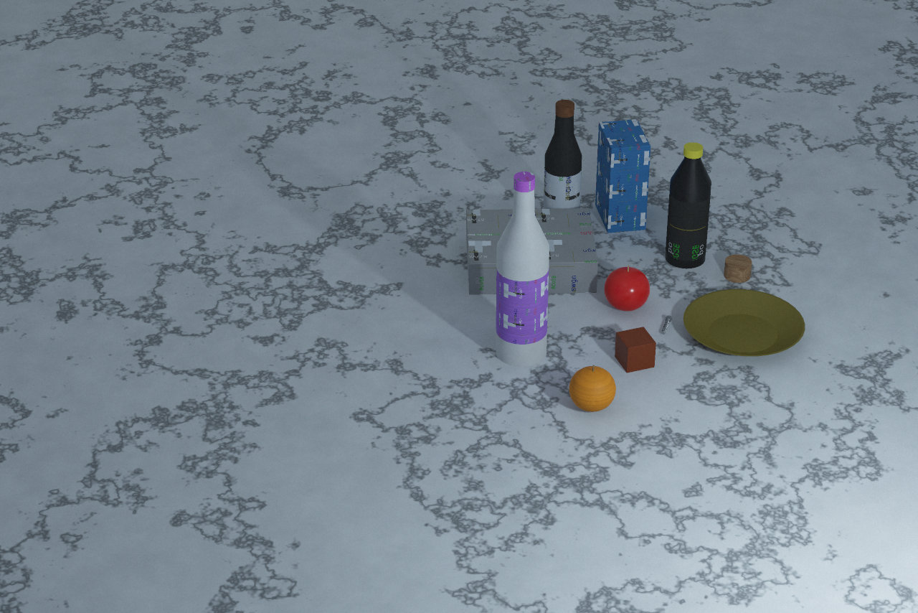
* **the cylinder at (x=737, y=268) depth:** 3.0m
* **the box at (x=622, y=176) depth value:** 3.0m
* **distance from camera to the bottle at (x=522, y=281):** 2.7m
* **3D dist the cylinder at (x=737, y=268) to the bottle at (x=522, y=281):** 0.4m
